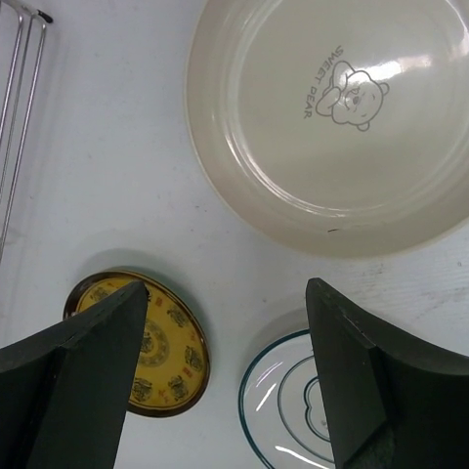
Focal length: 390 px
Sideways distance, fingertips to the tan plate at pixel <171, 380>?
From here, 5.8cm to the left.

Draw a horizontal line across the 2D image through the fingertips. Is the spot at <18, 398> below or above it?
In the 2D image, the spot at <18, 398> is below the fingertips.

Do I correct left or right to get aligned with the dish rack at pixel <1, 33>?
Left, no doubt.

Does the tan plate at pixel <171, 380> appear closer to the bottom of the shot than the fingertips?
Yes.

